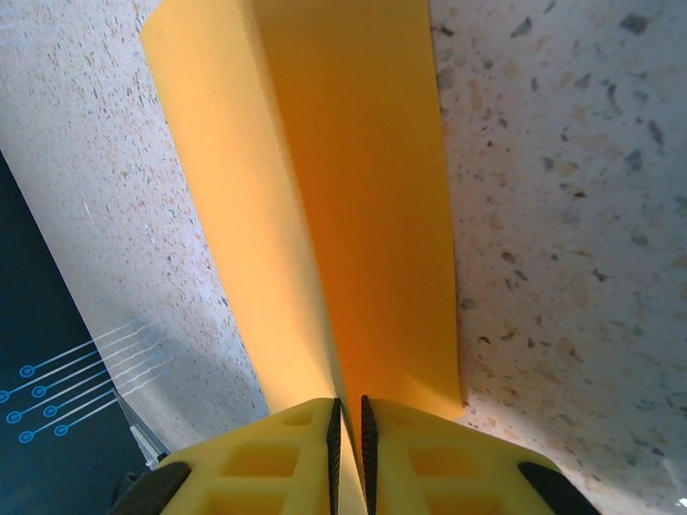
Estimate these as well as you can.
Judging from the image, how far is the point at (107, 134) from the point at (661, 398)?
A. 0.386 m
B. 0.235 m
B
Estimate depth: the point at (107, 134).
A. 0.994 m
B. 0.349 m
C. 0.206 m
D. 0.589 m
C
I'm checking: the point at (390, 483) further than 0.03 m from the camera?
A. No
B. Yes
B
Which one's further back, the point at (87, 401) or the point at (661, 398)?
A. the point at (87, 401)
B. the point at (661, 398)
A
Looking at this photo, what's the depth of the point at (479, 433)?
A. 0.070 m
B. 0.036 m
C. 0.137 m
A
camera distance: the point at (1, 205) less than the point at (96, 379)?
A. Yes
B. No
A
